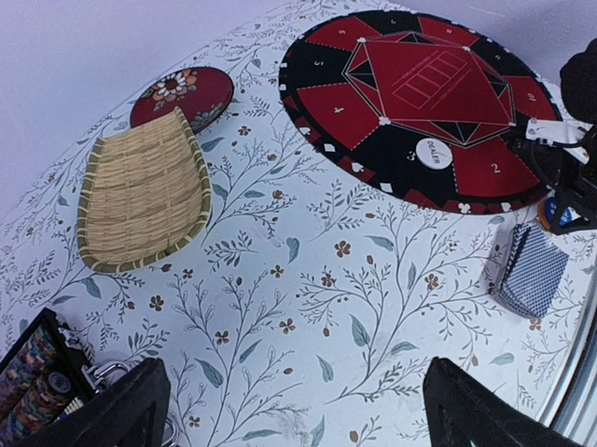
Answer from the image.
Please give the horizontal and the vertical move that line up the jaws with the round red lacquer dish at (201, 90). Measure in cm. Format: JSON Count right and up as positive.
=> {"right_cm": -14.0, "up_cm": 7.4}
What forward distance along the gripper's pointing direction separates the fingertips from the round red lacquer dish, in cm? Format: JSON
=> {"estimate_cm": 40.7}
fingertips to the woven bamboo tray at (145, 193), forward component along the gripper's pointing direction only, in cm? Format: JSON
=> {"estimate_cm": 26.6}
Lateral offset direction of the woven bamboo tray relative to the TCP: left or right? Format: JSON
=> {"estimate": "left"}
